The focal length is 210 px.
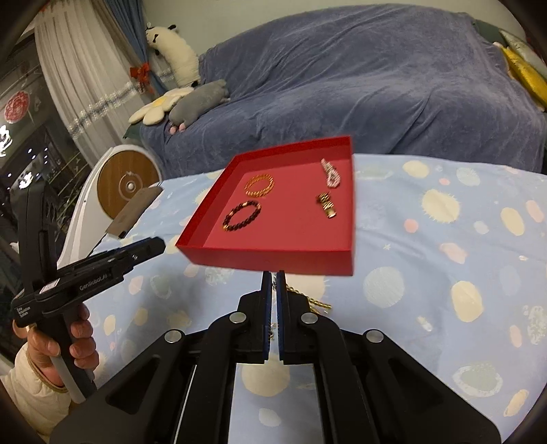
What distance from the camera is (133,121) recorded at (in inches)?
42.68

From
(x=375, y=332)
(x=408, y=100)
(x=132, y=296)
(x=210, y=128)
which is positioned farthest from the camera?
(x=210, y=128)

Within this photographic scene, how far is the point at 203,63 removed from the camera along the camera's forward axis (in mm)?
1273

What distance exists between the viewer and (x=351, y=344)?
0.067 metres

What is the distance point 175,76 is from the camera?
1.427m

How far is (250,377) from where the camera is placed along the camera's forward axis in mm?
171

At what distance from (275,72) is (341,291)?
1.234 meters

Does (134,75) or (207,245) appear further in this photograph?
(134,75)

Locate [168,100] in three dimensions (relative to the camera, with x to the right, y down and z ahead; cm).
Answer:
(-69.8, -80.3, 109.9)

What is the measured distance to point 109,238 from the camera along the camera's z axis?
1.661 feet

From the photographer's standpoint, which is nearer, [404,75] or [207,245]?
[207,245]

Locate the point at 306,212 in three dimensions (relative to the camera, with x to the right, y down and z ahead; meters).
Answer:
(0.048, -0.013, 0.307)

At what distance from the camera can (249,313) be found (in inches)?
3.38

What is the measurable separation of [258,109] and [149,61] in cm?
145.8

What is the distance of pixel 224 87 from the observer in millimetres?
1186

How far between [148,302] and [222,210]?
8.51 inches

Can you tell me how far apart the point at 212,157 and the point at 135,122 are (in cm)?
72.8

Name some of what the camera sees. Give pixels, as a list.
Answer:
- gold chain (316, 302)
